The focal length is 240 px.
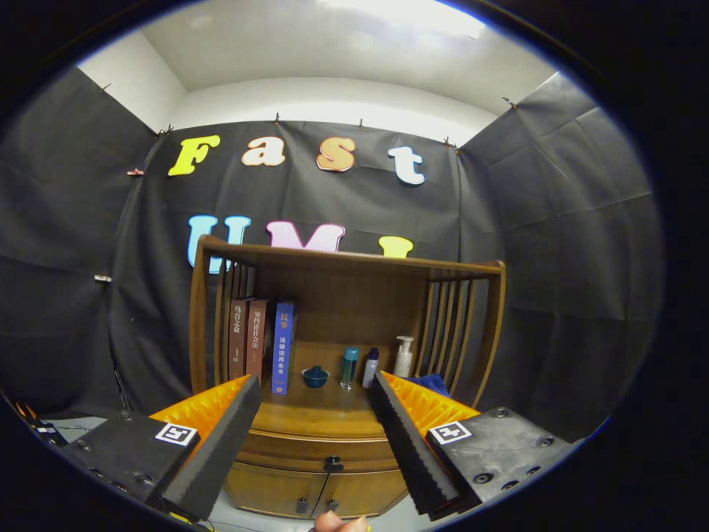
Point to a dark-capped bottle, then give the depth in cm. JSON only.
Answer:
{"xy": [369, 367], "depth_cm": 60.0}

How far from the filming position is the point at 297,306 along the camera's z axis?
2.065 ft

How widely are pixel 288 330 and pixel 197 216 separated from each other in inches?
34.29

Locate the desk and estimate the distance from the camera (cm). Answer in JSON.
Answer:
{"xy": [322, 418], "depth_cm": 41.1}

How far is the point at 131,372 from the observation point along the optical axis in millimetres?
724

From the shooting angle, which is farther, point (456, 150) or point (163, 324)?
point (456, 150)

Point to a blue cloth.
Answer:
(430,385)

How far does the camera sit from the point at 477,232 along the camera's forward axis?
45.92 inches

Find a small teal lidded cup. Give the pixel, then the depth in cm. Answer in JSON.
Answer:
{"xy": [316, 377], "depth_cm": 56.3}

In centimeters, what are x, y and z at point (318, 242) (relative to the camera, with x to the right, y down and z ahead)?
(-15.3, -11.6, 103.5)

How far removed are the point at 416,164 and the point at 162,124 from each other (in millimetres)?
1833

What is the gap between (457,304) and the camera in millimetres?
555

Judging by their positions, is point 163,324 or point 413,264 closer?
point 413,264

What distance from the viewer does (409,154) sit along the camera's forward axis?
126.2cm

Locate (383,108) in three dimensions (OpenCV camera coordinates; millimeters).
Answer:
(265, -1286, 1379)

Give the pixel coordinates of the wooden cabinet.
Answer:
(318,479)

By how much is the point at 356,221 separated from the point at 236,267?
0.69 m

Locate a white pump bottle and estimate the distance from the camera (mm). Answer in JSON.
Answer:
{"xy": [405, 355], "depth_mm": 611}

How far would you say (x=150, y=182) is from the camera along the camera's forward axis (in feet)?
3.06

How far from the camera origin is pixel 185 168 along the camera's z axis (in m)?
0.99

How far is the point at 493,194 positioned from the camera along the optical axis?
1058 millimetres

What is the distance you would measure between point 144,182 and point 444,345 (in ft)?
5.52

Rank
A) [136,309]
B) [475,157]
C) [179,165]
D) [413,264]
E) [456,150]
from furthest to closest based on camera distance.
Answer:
[456,150] > [475,157] > [179,165] > [136,309] > [413,264]
